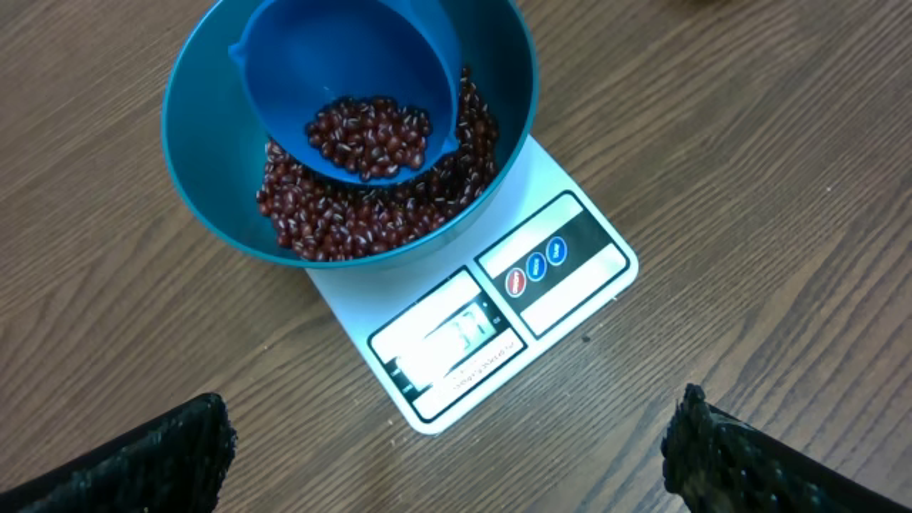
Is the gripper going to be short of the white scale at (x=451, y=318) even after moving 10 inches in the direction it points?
no
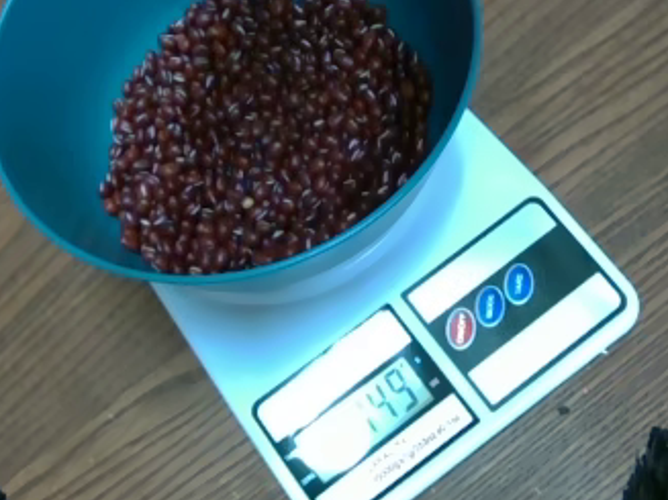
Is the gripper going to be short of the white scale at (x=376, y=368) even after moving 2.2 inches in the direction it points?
yes
